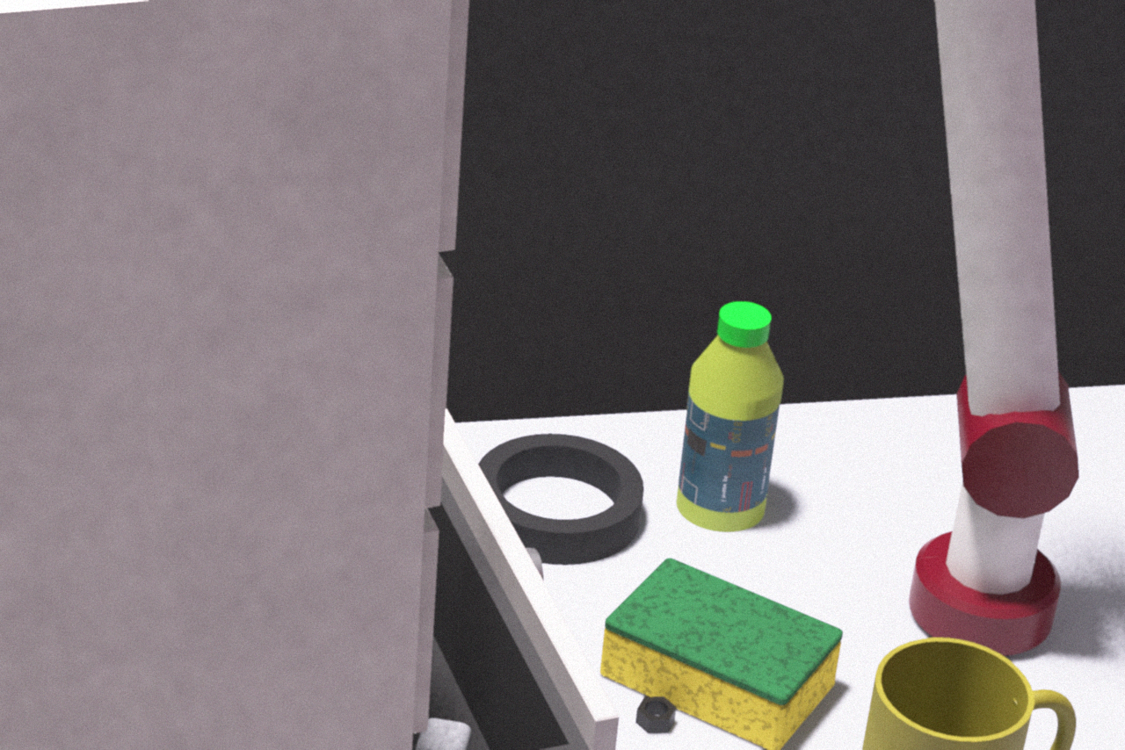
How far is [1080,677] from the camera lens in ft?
4.748

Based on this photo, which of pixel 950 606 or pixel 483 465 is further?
pixel 483 465

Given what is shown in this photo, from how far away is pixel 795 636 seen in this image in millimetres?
1396

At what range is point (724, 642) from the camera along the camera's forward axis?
138.7 centimetres

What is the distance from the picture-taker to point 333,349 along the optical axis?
39.81 inches

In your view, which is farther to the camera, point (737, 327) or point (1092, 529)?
point (1092, 529)

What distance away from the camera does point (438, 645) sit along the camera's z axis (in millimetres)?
1411

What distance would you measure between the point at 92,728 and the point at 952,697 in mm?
475

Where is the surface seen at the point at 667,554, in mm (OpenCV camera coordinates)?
(63, 108, 1516)

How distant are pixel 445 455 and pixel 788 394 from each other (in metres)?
0.554

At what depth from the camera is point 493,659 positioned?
131.3 centimetres

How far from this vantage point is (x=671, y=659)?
4.537ft

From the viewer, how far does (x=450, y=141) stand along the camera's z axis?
992 millimetres

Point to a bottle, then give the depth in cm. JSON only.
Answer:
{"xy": [730, 424], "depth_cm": 149.6}

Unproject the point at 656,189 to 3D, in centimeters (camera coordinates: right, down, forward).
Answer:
(6.6, -12.9, 175.7)

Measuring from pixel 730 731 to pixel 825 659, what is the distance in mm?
66

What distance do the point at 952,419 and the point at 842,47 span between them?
26.8cm

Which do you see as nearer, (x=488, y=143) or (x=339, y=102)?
(x=339, y=102)
